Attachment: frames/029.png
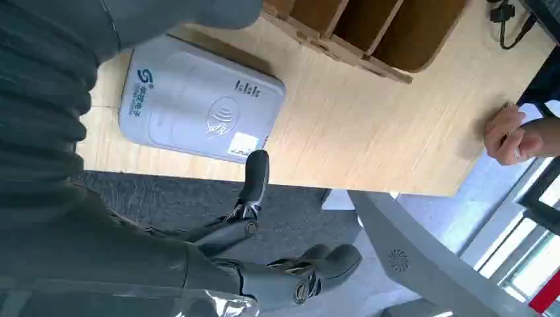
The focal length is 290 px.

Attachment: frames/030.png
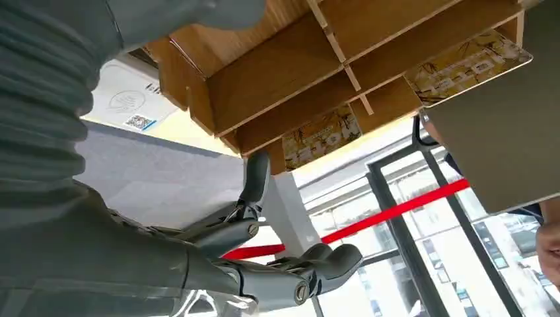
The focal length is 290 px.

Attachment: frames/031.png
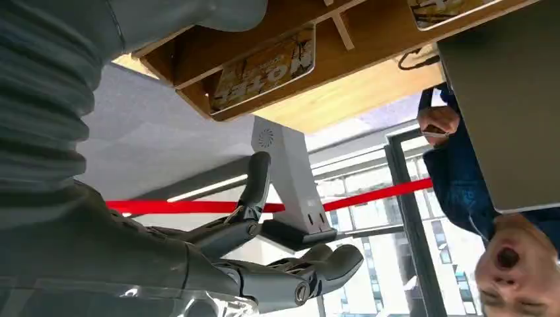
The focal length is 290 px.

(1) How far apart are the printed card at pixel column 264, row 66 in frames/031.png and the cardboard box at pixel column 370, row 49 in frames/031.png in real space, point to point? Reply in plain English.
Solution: Measured point to point, the printed card at pixel column 264, row 66 in frames/031.png and the cardboard box at pixel column 370, row 49 in frames/031.png are 5.6 centimetres apart.
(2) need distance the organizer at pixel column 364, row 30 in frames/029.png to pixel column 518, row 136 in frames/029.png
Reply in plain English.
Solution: The real-world distance between the organizer at pixel column 364, row 30 in frames/029.png and pixel column 518, row 136 in frames/029.png is approximately 46.1 centimetres.
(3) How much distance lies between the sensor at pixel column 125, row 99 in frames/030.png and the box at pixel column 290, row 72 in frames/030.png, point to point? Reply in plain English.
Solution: Going straight from the sensor at pixel column 125, row 99 in frames/030.png to the box at pixel column 290, row 72 in frames/030.png covers 16.8 centimetres.
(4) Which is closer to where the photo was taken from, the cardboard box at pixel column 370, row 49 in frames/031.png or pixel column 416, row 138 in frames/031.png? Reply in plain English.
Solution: Of the cardboard box at pixel column 370, row 49 in frames/031.png and pixel column 416, row 138 in frames/031.png, nearest the camera position is the cardboard box at pixel column 370, row 49 in frames/031.png.
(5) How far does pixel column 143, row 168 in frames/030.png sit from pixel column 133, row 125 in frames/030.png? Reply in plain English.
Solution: A straight line from pixel column 133, row 125 in frames/030.png to pixel column 143, row 168 in frames/030.png would be 205.0 centimetres long.
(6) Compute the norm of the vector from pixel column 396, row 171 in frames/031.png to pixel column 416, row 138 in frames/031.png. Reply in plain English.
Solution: A straight line from pixel column 396, row 171 in frames/031.png to pixel column 416, row 138 in frames/031.png would be 51.1 centimetres long.
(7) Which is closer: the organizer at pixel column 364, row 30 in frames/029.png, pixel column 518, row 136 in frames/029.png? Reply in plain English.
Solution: Of pixel column 518, row 136 in frames/029.png and the organizer at pixel column 364, row 30 in frames/029.png, the one nearer the lens is the organizer at pixel column 364, row 30 in frames/029.png.
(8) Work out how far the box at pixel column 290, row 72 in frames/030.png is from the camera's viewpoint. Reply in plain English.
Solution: Looking through the camera, the box at pixel column 290, row 72 in frames/030.png is about 19.8 centimetres away.
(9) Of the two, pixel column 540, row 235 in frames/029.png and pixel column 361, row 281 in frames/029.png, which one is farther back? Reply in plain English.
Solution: Comparing pixel column 361, row 281 in frames/029.png and pixel column 540, row 235 in frames/029.png, the more distant object is pixel column 540, row 235 in frames/029.png.
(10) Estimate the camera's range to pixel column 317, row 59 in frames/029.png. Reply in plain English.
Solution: The distance from the camera to pixel column 317, row 59 in frames/029.png is 29.5 centimetres.
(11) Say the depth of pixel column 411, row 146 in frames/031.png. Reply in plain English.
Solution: The camera depth at pixel column 411, row 146 in frames/031.png is 391.0 centimetres.
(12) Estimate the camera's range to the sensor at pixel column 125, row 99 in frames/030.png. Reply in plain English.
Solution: The sensor at pixel column 125, row 99 in frames/030.png appears at a camera distance of 26.7 centimetres.
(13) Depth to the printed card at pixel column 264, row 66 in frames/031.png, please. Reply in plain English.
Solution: Relative to the camera, the printed card at pixel column 264, row 66 in frames/031.png sits at a depth of 13.9 centimetres.
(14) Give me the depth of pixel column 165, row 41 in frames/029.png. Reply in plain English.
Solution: Pixel column 165, row 41 in frames/029.png appears at a camera distance of 20.3 centimetres.
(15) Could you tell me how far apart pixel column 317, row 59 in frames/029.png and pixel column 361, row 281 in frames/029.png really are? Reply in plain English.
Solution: As the crow flies, pixel column 317, row 59 in frames/029.png to pixel column 361, row 281 in frames/029.png is 261.0 centimetres.
